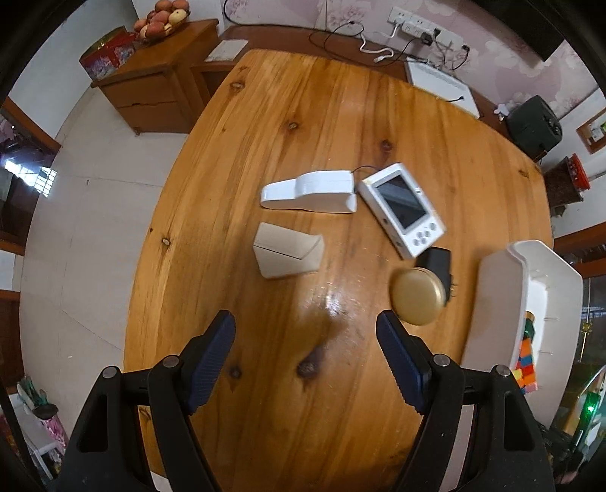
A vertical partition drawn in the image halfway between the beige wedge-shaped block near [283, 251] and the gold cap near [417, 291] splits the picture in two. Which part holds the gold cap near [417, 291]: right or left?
right
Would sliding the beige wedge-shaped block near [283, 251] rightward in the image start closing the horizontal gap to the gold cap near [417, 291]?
yes
